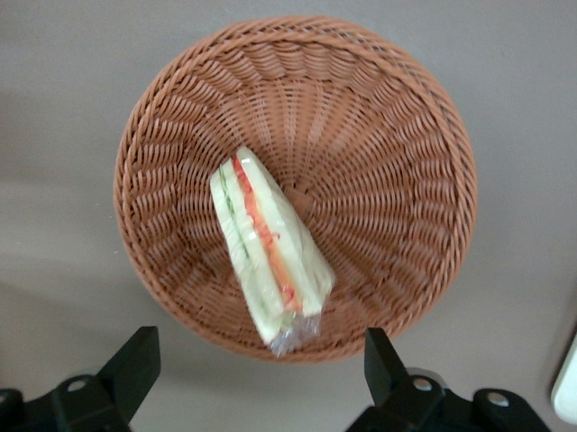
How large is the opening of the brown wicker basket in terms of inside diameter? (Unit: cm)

Approx. 27.3cm.

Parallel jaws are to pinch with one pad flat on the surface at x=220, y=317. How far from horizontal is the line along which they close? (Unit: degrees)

Approx. 32°.

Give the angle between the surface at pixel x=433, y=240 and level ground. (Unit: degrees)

Approx. 66°.

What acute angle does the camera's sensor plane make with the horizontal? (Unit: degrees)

Approx. 19°.

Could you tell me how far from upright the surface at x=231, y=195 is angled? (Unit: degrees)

Approx. 44°.

